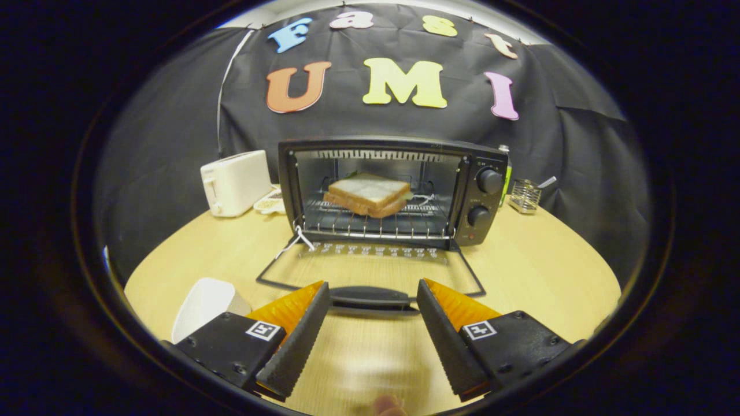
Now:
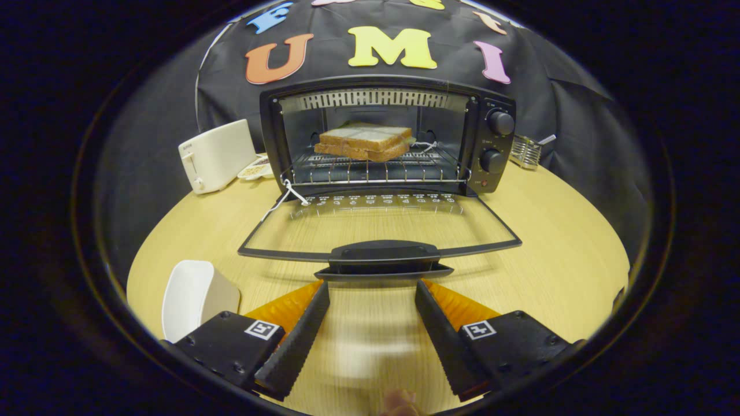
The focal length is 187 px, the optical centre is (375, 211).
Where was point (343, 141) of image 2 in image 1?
[347, 195]
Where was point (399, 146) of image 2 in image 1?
[395, 203]
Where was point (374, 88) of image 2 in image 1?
[377, 149]
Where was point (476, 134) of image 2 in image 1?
[465, 193]
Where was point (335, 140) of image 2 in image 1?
[341, 193]
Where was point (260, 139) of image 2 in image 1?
[277, 169]
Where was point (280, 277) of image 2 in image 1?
hidden
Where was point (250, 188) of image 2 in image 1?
[265, 220]
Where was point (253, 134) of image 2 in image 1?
[270, 165]
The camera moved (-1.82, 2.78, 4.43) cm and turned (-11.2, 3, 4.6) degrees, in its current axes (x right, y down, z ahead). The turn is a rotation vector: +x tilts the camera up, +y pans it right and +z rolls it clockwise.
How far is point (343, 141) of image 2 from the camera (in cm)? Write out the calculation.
Match in image 1: (347, 195)
Lens distortion: too large to triangulate
Estimated depth ≈ 22.5 cm
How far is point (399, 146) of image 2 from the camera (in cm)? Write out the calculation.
Match in image 1: (395, 203)
Lens distortion: too large to triangulate
Estimated depth ≈ 23.0 cm
